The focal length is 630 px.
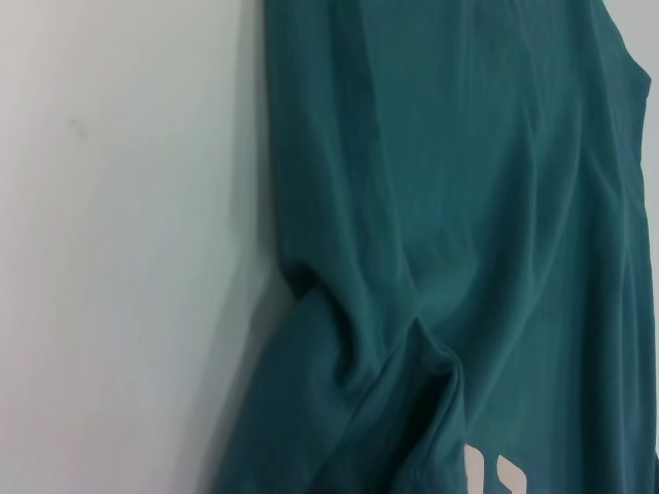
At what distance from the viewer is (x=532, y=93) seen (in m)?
0.393

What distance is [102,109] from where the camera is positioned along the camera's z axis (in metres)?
0.159

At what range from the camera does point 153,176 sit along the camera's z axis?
16.8 cm

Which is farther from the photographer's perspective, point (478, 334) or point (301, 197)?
point (478, 334)

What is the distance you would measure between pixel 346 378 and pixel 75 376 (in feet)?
0.249

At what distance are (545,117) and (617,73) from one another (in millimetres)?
206

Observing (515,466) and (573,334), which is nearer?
(515,466)

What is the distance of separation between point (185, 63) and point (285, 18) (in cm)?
4.6

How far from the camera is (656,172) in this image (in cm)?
64.5

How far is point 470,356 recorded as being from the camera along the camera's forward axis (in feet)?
0.828

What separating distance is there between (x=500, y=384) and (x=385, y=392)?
0.118 meters

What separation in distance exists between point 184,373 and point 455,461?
0.331 feet

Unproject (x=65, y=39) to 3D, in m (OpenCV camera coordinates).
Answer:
(-0.062, -0.052, 0.154)

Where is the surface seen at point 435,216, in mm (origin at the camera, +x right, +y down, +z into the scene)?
(49, -15, 273)

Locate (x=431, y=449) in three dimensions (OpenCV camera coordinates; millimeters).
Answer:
(34, 62, 198)

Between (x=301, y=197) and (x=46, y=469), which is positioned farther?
(x=301, y=197)

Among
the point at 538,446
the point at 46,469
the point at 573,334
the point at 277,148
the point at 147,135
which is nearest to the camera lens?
the point at 46,469

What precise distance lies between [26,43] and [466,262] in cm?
19.8

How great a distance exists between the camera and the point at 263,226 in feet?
0.643

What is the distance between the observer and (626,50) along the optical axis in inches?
23.09

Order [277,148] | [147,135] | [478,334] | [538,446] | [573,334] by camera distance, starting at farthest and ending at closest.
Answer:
[573,334]
[538,446]
[478,334]
[277,148]
[147,135]

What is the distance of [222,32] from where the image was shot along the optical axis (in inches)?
7.74

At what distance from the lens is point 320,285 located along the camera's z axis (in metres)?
0.186
